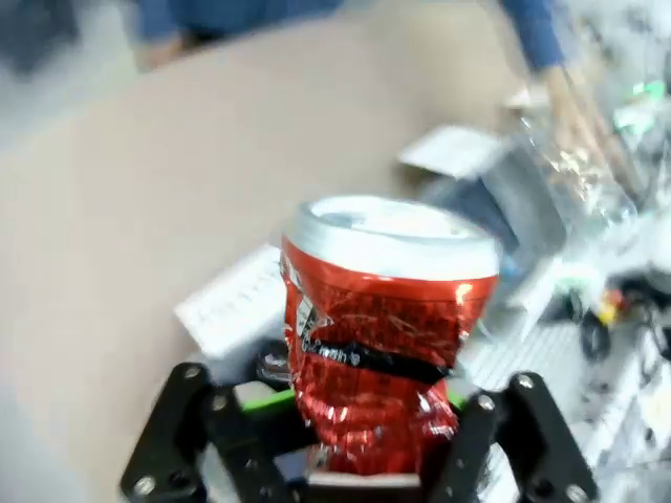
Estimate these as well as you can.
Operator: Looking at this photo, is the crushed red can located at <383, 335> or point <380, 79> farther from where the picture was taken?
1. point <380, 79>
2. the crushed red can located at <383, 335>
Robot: 1. point <380, 79>
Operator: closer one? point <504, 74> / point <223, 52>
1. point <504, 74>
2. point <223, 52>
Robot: 2. point <223, 52>
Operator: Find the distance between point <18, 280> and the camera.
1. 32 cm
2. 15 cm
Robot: 1. 32 cm
